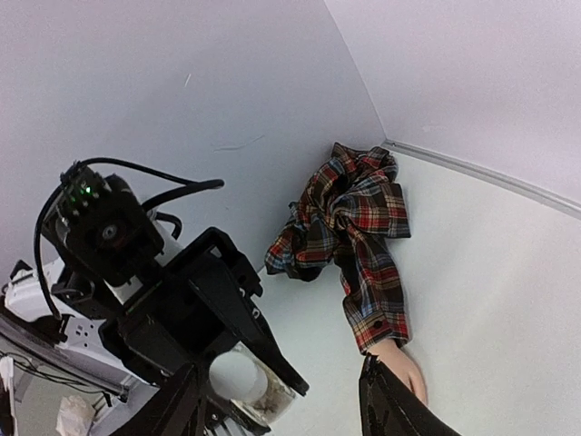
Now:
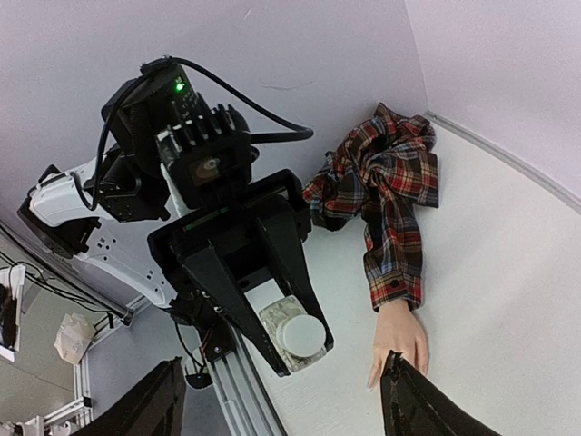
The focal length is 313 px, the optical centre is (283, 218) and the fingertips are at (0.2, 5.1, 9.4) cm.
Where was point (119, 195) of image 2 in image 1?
[82, 299]
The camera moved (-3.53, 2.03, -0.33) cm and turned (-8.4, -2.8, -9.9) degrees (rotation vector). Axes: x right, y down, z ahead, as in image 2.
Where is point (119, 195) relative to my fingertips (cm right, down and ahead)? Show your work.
Same point in image 1: (82, 299)
Lens distortion: too large to triangulate
Estimated depth ≈ 24.8 cm
Right of the camera ≈ -14.4 cm
Down from the camera ≈ -2.0 cm
From the fingertips = (right, down, depth) − fingertips = (-14.4, -2.0, 24.8) − (0.2, 5.1, 9.4) = (-14.6, -7.1, 15.4) cm
If I closed now, would that point be between the fingertips? no
